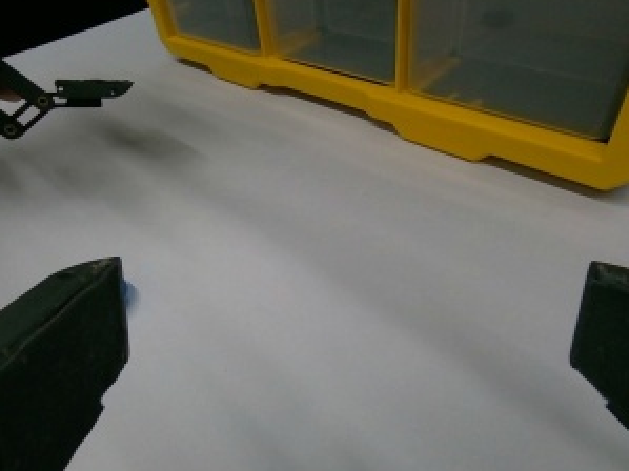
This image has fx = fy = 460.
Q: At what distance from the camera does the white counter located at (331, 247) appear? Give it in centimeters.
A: ~22.4 cm
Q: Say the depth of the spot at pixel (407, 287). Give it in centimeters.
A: ~20.2 cm
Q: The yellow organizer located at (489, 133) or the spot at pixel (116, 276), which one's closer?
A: the spot at pixel (116, 276)
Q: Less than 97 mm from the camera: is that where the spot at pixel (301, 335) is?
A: no
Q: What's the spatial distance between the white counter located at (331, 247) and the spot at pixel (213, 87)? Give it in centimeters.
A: ~22.1 cm
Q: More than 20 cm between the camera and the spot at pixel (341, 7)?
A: yes
